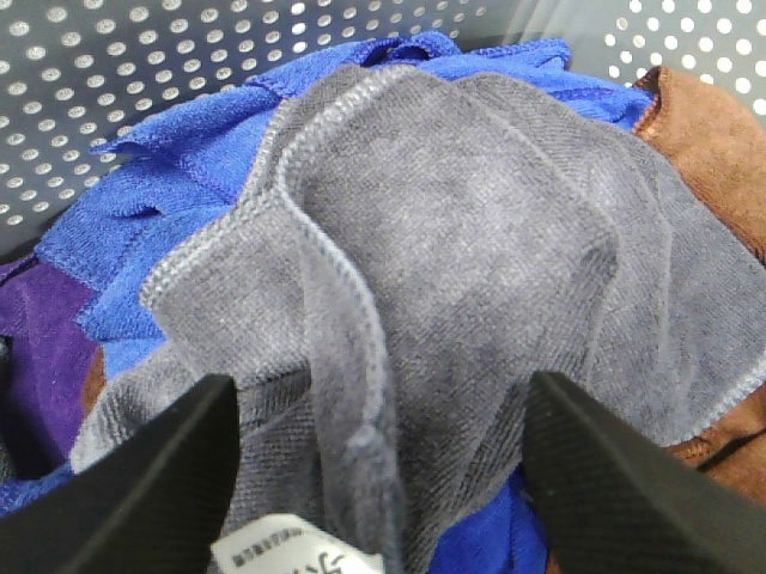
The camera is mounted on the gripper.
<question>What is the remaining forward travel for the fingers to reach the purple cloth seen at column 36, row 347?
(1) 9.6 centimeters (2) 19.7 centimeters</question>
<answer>(1) 9.6 centimeters</answer>
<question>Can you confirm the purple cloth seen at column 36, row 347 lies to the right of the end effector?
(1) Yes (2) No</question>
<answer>(2) No</answer>
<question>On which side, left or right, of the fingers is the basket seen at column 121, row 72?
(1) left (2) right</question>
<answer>(1) left</answer>
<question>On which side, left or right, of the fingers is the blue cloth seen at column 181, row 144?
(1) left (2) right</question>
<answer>(1) left</answer>
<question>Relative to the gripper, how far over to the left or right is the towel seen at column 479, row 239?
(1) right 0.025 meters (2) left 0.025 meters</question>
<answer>(1) right 0.025 meters</answer>
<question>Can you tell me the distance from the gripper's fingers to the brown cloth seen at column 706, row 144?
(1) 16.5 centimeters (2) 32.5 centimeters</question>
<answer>(1) 16.5 centimeters</answer>
